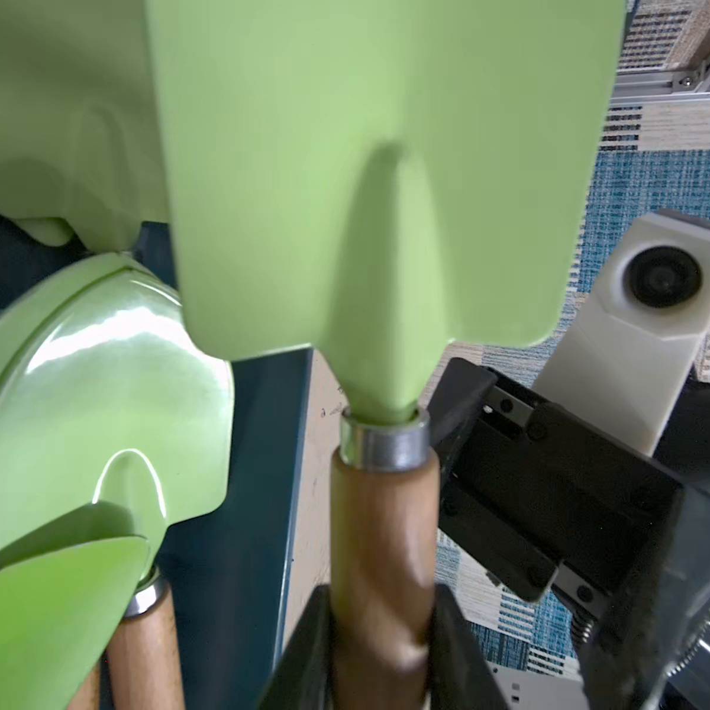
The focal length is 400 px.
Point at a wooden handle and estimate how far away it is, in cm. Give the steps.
Location: (383, 506)
Edge pixels: (331, 579), (434, 580)
Span in pixels = sqrt((434 - 331)^2 + (580 - 579)^2) = 103 px
Actual span ≈ 2.0 cm
Depth = focal length * actual span / span in pixels = 400 * 2.0 / 103 = 7.8 cm
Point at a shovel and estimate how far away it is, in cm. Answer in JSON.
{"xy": [379, 139], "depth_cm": 5.6}
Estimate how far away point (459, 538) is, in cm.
17.3
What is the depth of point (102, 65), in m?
0.122
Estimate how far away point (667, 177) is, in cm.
61.2
